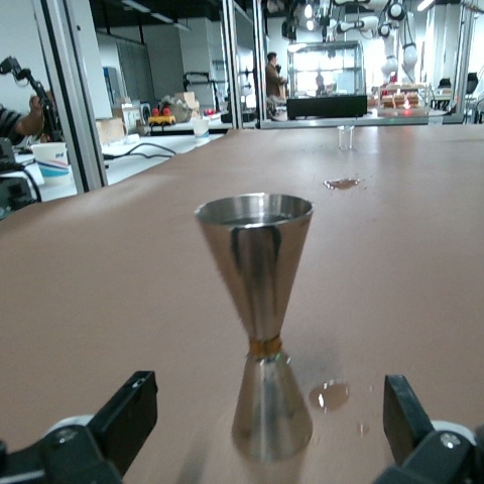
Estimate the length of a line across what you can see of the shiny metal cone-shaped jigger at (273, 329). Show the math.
Physical size ≈ 12.7 cm
Opposite edges: (251, 193), (294, 453)
Size in pixels = √((294 − 251)² + (453 − 193)²) = 264 px
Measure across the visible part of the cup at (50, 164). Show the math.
Physical size ≈ 8.7 cm
Opposite edges: (48, 143), (53, 183)
Size in pixels = √((53 − 48)² + (183 − 143)²) = 40 px
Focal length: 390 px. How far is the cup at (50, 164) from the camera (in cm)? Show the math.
Depth = focal length × physical size / size in pixels = 390 × 8.7 / 40 = 84.8 cm
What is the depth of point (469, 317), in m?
0.293
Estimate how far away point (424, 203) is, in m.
0.578
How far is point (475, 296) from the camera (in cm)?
32.0
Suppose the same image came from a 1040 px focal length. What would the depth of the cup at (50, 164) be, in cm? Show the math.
Depth = focal length × physical size / size in pixels = 1040 × 8.7 / 40 = 226.2 cm
